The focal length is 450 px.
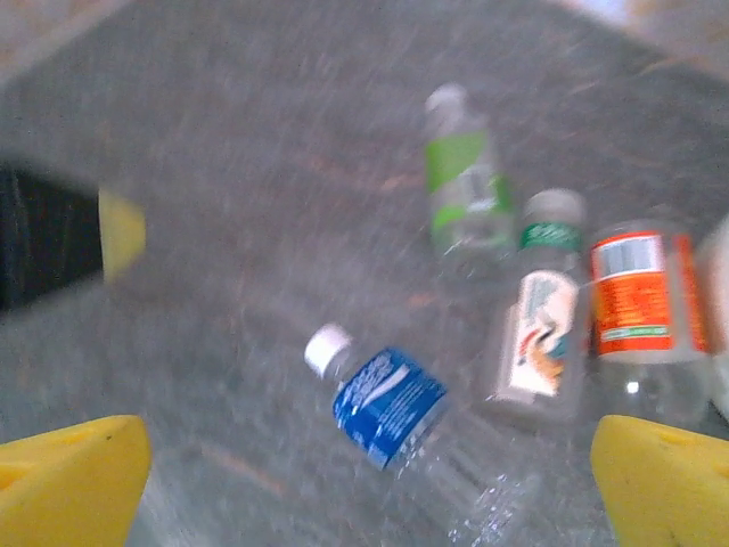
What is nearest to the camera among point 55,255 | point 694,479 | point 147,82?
point 694,479

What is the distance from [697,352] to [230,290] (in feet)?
1.079

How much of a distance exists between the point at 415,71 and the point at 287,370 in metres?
0.315

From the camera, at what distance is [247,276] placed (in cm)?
37.4

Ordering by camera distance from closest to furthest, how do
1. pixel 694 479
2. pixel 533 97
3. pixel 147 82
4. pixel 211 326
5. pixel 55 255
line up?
pixel 694 479
pixel 55 255
pixel 211 326
pixel 533 97
pixel 147 82

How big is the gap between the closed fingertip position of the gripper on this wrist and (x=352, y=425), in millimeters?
179

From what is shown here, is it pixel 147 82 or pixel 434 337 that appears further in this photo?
pixel 147 82

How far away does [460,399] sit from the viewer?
0.313 meters

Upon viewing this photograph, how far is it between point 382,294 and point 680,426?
21.0 cm

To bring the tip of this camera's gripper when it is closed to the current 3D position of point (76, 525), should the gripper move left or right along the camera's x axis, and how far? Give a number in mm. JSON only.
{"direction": "left", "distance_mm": 48}

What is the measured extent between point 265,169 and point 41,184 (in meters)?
0.256

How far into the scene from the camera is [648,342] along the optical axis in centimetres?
25.9

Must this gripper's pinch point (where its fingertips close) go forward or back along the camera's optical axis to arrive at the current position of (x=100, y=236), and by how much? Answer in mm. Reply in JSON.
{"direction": "forward", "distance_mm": 95}

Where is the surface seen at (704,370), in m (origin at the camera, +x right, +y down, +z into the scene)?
(0.197, 0.059, 0.259)

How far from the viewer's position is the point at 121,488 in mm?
84

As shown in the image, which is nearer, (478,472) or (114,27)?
(478,472)

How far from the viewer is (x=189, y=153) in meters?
0.438

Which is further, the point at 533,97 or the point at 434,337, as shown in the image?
the point at 533,97

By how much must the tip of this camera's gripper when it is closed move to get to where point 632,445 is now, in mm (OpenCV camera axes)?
(48, -3, -13)

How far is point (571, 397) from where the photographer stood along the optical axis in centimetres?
25.0

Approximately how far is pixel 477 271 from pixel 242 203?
0.218 m

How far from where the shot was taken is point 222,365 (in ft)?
1.132

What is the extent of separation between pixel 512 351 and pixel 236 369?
0.205 meters

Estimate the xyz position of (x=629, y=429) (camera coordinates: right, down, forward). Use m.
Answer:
(0.049, 0.030, 0.083)

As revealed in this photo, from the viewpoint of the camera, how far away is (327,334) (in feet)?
0.979

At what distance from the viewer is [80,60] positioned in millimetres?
518

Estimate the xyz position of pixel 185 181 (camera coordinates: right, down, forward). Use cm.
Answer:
(-17.6, -8.4, 42.4)
